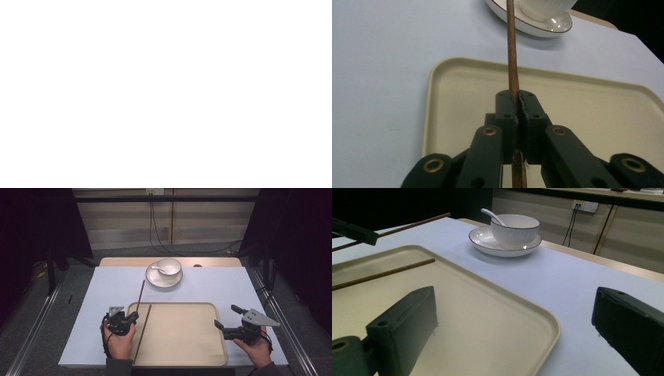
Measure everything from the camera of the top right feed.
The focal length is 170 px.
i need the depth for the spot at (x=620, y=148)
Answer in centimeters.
20.5 centimeters.
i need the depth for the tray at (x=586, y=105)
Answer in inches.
9.0 inches.
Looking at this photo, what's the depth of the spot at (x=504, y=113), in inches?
3.1 inches.
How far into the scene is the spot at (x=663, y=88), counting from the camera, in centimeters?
36.6 centimeters.
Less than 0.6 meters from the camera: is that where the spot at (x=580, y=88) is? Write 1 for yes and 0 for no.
1
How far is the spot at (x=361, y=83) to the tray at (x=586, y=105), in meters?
0.250 meters.
